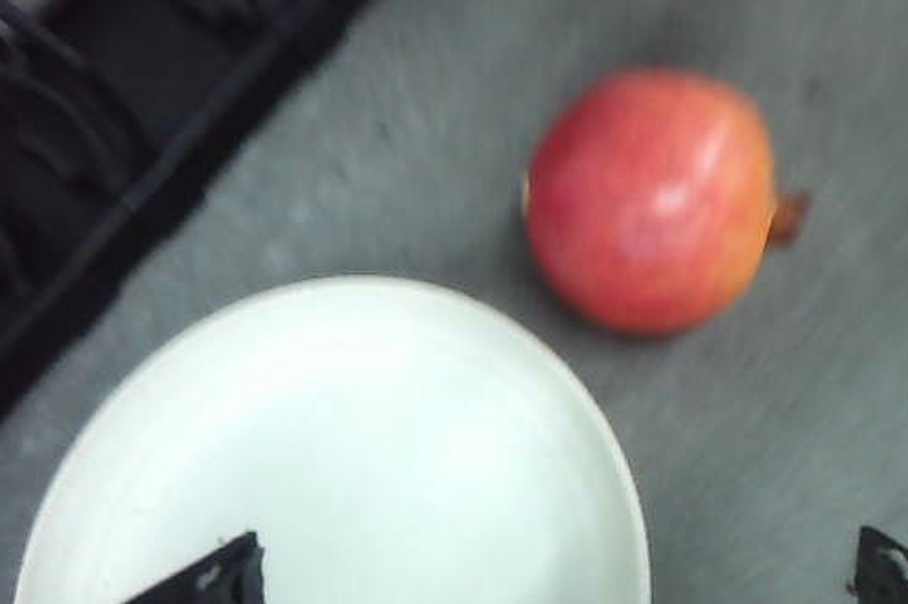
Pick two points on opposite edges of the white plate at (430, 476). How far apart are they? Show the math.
Actual size ≈ 20.4 cm
Edge pixels: (32, 537), (643, 537)
Size in pixels = 643 - 32 = 611 px
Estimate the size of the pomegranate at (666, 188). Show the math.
Actual size ≈ 8.3 cm
Edge pixels: (560, 295), (752, 104)
Size in pixels = sqrt((752 - 560)^2 + (295 - 104)^2) = 271 px
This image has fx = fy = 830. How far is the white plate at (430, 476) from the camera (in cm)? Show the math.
Depth = focal length * actual size / size in pixels = 830 * 20.4 / 611 = 27.7 cm
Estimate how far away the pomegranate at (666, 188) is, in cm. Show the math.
Depth = focal length * actual size / size in pixels = 830 * 8.3 / 271 = 25.4 cm
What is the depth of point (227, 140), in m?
0.34
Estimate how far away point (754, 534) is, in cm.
27.6
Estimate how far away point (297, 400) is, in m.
0.30
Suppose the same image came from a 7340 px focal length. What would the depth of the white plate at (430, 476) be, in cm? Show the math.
Depth = focal length * actual size / size in pixels = 7340 * 20.4 / 611 = 245.1 cm
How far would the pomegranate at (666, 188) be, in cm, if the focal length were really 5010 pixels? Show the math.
Depth = focal length * actual size / size in pixels = 5010 * 8.3 / 271 = 153.4 cm
